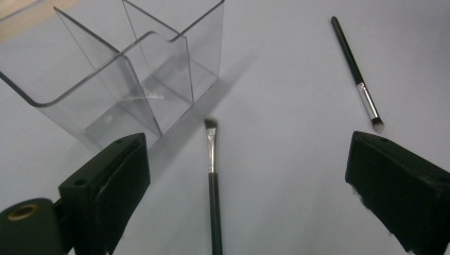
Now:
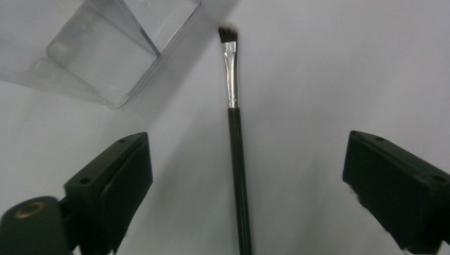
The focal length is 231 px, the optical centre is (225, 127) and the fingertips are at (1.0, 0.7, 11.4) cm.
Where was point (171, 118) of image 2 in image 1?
[165, 181]
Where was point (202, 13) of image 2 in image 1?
[193, 110]
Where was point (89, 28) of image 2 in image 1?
[116, 118]
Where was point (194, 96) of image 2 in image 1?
[184, 164]
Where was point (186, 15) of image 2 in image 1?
[182, 112]
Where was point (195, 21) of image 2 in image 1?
[188, 116]
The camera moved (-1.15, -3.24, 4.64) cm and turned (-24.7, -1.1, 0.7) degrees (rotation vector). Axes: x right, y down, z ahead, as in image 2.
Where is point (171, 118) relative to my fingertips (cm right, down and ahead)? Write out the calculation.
Same point in image 1: (165, 181)
Lens distortion: small
With the camera's turn undone = (165, 181) rotated by (24.7, 1.1, -0.7) degrees = (170, 81)
Parallax in y = 81 - 118 = -37 px
Pixels from centre = 81 - 127 = -46 px
Depth = (focal length * move down - pixels from centre * move ahead) / parallax = (231 * (-3.24) - (-46) * 4.64) / (-37) = (-748.44 - (-213.44)) / (-37) = -535 / (-37) = 14.5 cm
Right of the camera = (x - centre x) * depth / focal length = (171 - 225) * 14.5 / 231 = -3.4 cm
Down from the camera = (y - centre y) * depth / focal length = (118 - 127) * 14.5 / 231 = -0.6 cm
From the fingertips = (right, down, depth) - fingertips = (-3.4, -0.6, 14.5) - (1.0, 0.7, 11.4) = (-4.4, -1.3, 3.1) cm
If I closed now, would that point be between the fingertips? no
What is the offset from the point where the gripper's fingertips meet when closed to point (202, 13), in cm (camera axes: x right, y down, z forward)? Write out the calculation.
Same point in image 1: (193, 110)
Lens distortion: small, but the shift is too small to rely on once the turn is undone
Depth: about 14.1 cm
Right of the camera = (x - centre x) * depth / focal length = (202 - 225) * 14.1 / 231 = -1.4 cm
Down from the camera = (y - centre y) * depth / focal length = (13 - 127) * 14.1 / 231 = -7.0 cm
From the fingertips = (right, down, depth) - fingertips = (-1.4, -7.0, 14.1) - (1.0, 0.7, 11.4) = (-2.4, -7.7, 2.7) cm
If I closed now, would that point be between the fingertips? no
